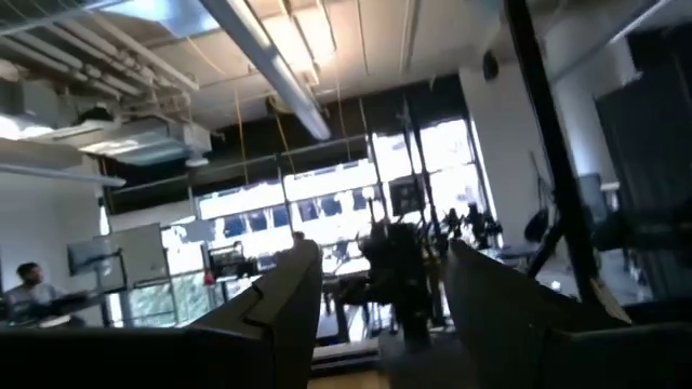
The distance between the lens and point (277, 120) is 474.4 cm.
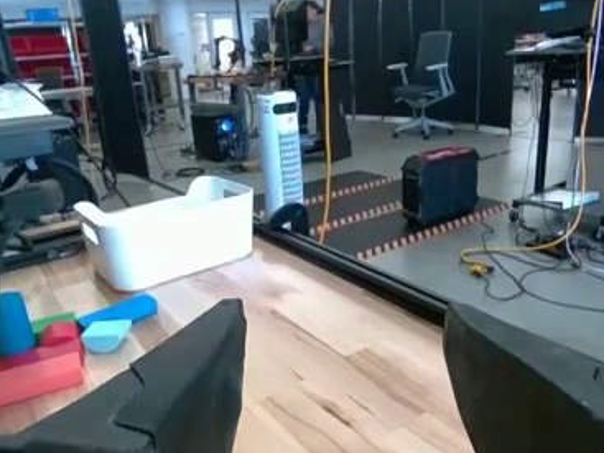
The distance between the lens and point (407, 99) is 502.0 cm.
